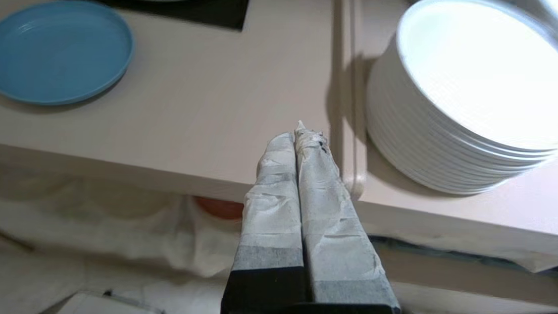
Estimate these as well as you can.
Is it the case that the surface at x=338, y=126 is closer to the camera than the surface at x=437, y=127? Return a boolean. false
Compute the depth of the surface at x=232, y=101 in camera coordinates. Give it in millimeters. ~454 mm
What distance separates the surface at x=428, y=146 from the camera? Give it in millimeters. ~369 mm
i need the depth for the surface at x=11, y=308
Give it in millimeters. ~1048 mm
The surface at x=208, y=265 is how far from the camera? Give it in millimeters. ~834 mm
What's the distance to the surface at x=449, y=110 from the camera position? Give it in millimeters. ~336 mm
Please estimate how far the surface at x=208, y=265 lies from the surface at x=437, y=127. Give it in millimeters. ~676 mm
